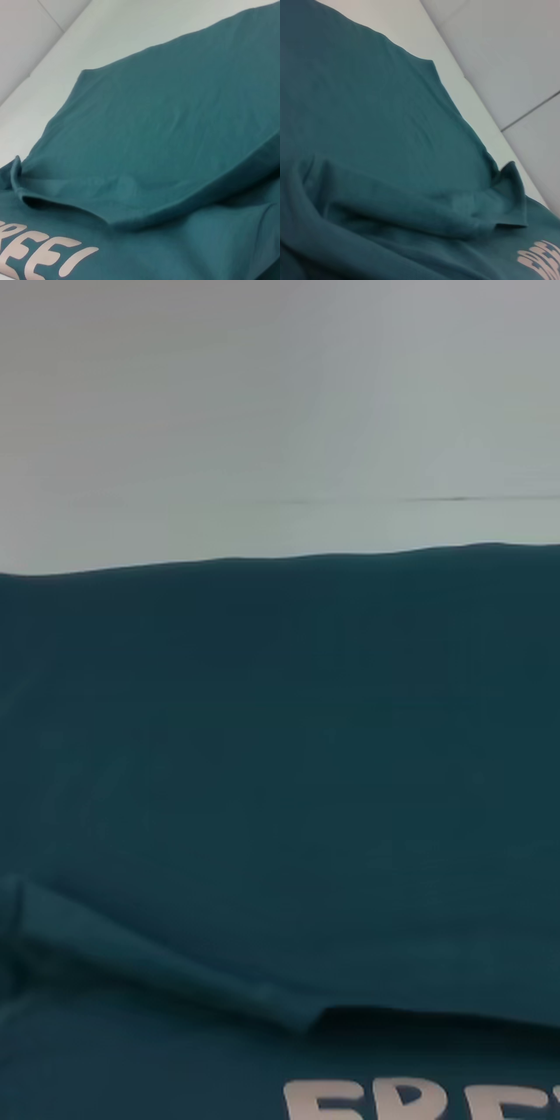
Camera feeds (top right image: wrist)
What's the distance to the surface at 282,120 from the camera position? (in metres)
0.303 m
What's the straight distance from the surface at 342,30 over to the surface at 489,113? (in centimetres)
59.2 cm
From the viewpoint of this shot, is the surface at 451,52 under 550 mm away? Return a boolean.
False
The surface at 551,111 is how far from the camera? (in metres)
0.907 m
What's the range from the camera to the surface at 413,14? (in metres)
0.937 m
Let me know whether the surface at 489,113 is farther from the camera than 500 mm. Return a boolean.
True
